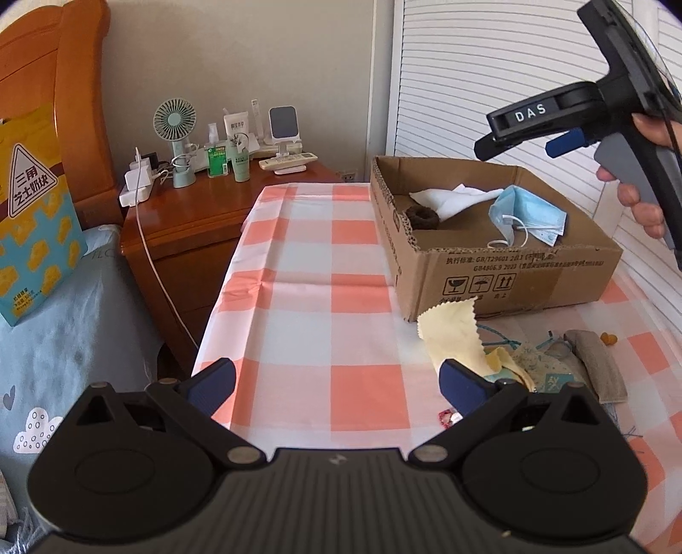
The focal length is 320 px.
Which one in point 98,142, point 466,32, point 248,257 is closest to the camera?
point 248,257

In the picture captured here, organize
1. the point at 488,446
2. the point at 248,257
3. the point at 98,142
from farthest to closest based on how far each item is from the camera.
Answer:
the point at 98,142 > the point at 248,257 > the point at 488,446

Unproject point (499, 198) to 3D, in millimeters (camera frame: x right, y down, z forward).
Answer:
(190, -103, 328)

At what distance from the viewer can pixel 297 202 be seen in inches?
17.67

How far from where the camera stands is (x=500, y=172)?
43.2 centimetres

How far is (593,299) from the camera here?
0.914 feet

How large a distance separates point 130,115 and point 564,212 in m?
0.987

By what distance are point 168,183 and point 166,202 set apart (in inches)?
4.56

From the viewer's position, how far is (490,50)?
518 millimetres

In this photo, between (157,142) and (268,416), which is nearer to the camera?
(268,416)

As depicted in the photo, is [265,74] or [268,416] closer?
[268,416]

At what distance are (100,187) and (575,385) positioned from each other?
80.9 cm

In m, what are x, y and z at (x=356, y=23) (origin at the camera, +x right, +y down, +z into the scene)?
(0.059, -0.823, 0.735)

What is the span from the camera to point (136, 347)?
0.479 m

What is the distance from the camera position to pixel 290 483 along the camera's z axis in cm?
5.0

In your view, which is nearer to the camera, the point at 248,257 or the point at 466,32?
the point at 248,257

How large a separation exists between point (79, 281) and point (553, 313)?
70.6 cm

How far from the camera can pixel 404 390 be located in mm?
226

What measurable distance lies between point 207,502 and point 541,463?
0.212 feet

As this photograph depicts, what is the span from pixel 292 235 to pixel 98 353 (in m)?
0.325

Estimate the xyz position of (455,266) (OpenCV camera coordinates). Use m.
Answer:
(0.091, -0.016, 0.234)

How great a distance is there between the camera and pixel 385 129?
3.275 feet

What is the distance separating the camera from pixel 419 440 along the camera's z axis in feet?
0.638
